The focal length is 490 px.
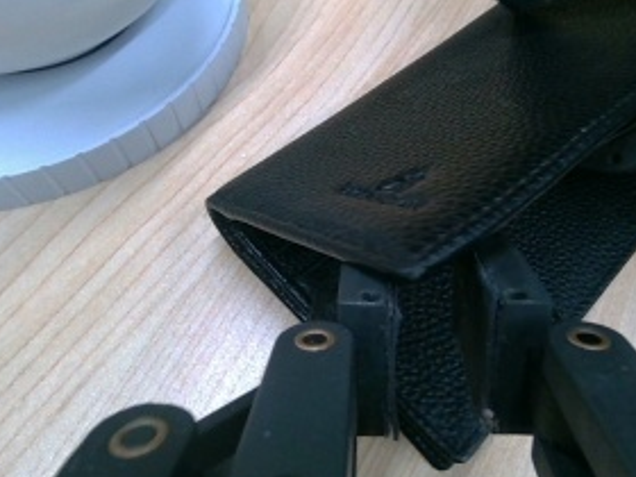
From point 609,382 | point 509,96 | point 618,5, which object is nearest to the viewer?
point 609,382

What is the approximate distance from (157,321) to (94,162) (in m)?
0.053

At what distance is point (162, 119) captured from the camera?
163 millimetres

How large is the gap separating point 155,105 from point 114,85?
0.052ft

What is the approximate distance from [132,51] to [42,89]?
3.0 cm

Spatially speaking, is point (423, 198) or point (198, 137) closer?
point (423, 198)

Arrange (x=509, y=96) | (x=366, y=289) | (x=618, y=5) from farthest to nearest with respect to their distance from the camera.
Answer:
(x=618, y=5)
(x=509, y=96)
(x=366, y=289)

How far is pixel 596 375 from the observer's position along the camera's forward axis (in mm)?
59

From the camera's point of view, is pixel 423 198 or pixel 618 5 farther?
pixel 618 5

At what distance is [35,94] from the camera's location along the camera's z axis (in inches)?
6.41

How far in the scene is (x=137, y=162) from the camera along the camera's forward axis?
16.7 centimetres

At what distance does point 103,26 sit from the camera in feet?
0.462

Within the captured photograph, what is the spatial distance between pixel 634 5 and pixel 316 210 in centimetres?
11.5

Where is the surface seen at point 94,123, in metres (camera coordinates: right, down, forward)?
(-0.068, -0.035, 0.159)

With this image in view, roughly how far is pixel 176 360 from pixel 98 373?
0.020 metres

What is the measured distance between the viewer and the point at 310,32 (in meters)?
0.195

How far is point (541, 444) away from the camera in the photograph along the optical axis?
71mm

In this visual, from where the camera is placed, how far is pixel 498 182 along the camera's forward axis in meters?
0.084

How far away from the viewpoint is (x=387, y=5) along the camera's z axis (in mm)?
203

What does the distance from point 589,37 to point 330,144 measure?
0.075 m

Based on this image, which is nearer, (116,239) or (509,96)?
(509,96)

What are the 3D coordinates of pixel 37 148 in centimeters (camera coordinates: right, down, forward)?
(-8.2, -2.7, 15.4)

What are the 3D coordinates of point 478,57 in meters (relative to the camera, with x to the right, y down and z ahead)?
(0.049, -0.055, 0.145)
